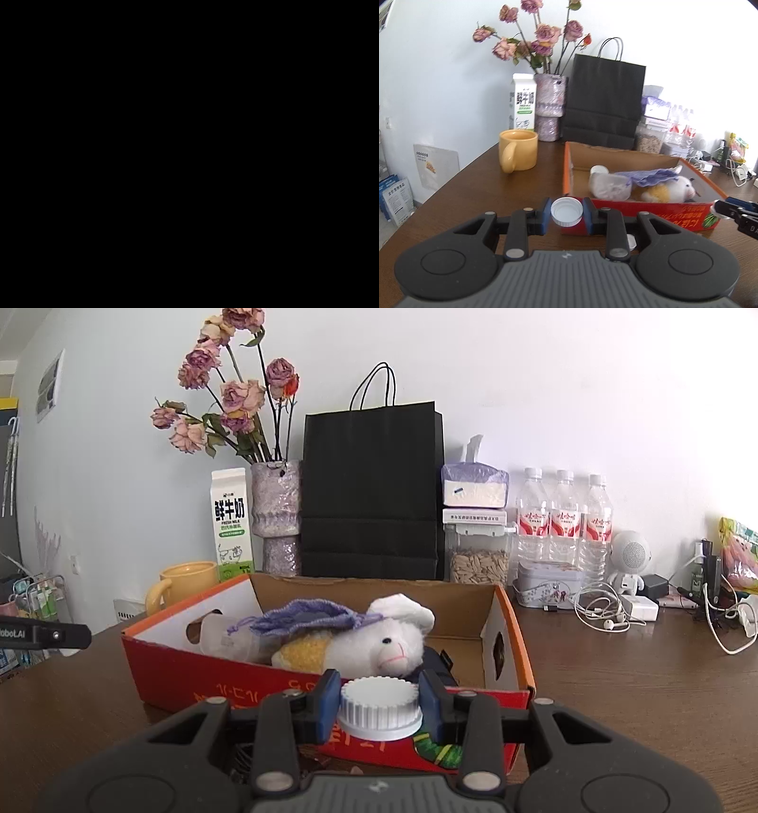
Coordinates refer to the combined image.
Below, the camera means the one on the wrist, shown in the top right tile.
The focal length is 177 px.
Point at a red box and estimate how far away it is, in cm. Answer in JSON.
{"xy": [686, 214], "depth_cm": 22.3}
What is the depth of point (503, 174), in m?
0.38
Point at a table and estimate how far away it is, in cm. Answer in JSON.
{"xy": [473, 189], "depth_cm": 30.8}
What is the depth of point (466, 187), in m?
0.31
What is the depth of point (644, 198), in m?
0.27
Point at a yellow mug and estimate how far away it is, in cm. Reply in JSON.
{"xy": [518, 154], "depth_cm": 38.3}
